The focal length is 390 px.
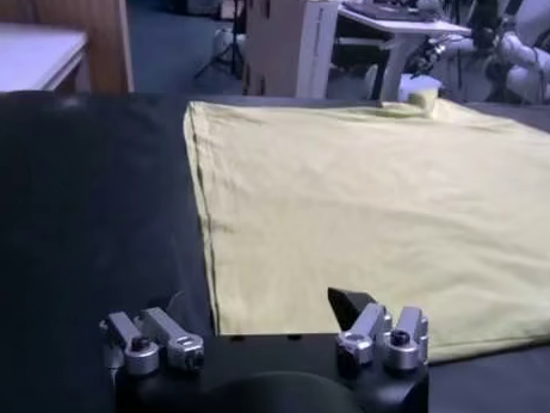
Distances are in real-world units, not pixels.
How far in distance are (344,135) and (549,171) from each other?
0.878 ft

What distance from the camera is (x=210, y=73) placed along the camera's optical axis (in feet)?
11.371

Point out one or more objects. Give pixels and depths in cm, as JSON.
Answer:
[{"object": "T-shirt", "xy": [397, 213], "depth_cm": 41.7}]

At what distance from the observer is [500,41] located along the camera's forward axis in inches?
65.58

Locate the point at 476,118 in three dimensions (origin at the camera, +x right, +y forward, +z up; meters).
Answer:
(0.334, 0.679, 0.146)

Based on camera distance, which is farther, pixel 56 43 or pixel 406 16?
pixel 406 16

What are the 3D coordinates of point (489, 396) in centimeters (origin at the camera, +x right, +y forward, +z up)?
(13.3, 25.5, -11.9)

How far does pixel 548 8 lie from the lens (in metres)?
1.838

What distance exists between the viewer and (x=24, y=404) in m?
0.213

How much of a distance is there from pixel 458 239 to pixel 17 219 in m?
0.418

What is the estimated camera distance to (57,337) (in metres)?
0.251

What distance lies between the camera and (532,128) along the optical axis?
0.665 metres

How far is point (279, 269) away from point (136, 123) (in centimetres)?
33.7

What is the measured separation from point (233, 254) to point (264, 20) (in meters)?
1.422

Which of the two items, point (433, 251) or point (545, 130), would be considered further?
point (545, 130)

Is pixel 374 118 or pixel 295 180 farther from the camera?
pixel 374 118

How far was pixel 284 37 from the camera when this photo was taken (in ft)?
4.485

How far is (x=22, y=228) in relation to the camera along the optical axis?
33.6 centimetres
